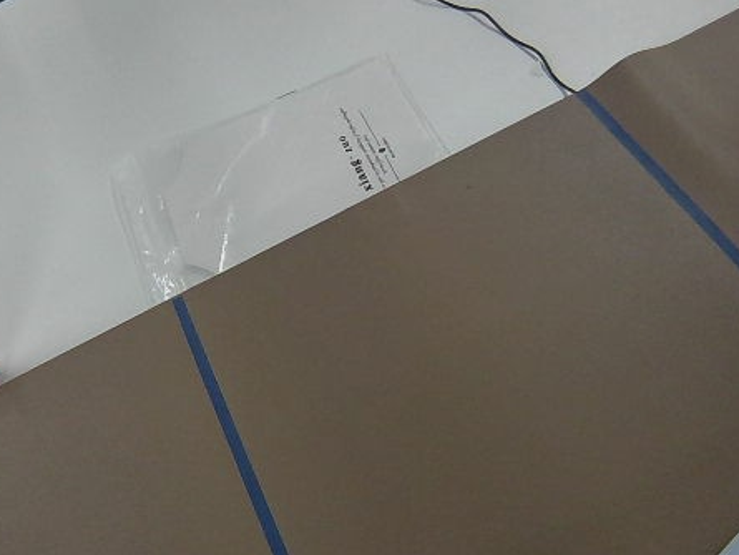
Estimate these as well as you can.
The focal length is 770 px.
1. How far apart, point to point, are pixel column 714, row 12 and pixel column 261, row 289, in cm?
around 59.4 cm
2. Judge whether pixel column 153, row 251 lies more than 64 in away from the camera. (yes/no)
no
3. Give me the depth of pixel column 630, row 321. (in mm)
around 579 mm
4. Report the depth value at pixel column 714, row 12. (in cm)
around 86.7 cm
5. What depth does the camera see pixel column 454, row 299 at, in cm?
around 61.5 cm
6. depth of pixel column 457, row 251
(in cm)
around 63.7 cm
